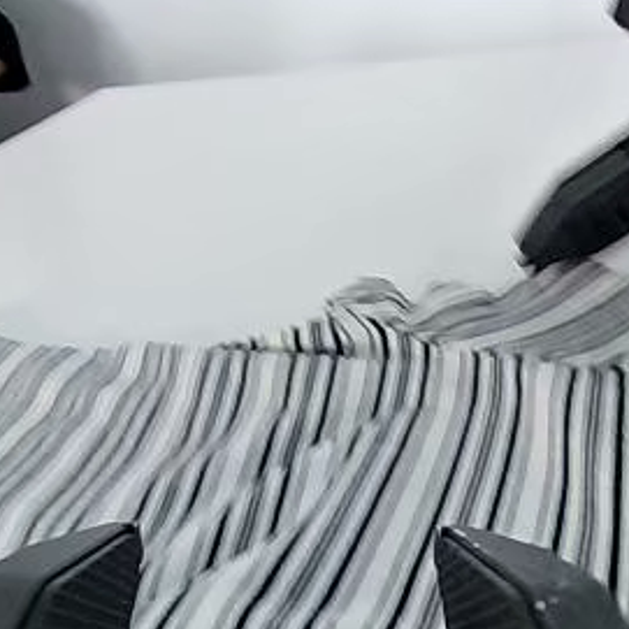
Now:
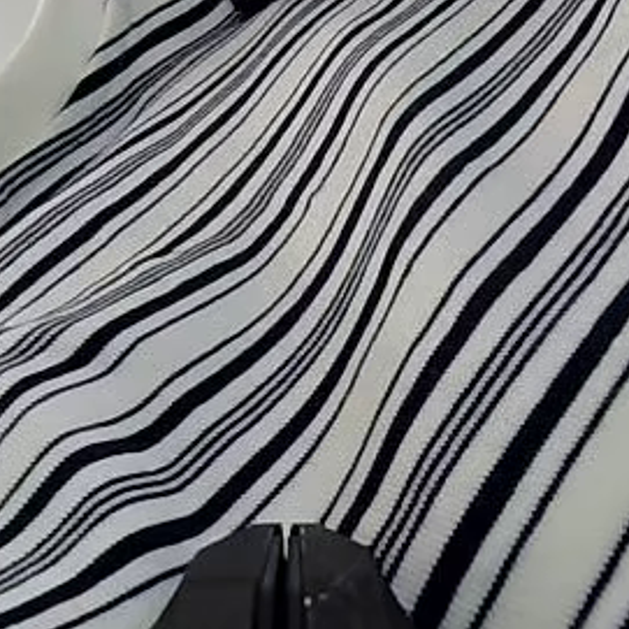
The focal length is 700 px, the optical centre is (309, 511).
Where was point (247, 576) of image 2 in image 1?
moved
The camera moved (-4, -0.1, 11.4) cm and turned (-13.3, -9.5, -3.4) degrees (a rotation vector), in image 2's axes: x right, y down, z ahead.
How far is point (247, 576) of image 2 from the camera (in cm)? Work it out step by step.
Same point in image 1: it moved, so can't triangulate
Depth: about 7.8 cm
